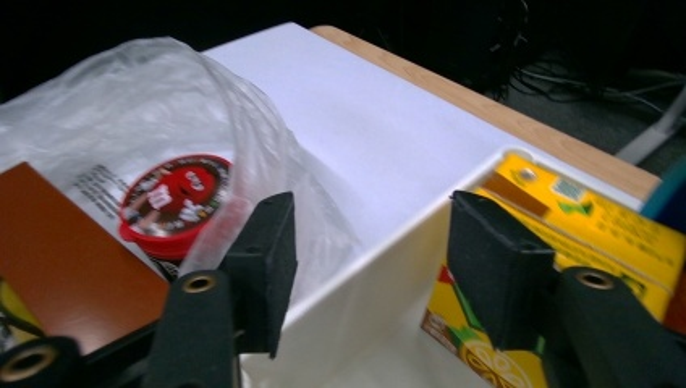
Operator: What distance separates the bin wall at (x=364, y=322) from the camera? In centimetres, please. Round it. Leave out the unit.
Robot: 18
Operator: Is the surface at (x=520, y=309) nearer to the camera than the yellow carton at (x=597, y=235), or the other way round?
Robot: surface at (x=520, y=309)
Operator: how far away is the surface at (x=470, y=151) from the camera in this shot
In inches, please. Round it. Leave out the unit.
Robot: 12
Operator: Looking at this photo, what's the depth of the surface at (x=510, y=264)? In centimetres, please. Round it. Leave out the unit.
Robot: 7
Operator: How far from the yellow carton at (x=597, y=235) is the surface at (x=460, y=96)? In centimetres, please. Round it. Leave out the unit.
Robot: 32
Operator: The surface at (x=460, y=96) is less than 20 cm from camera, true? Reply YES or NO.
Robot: NO
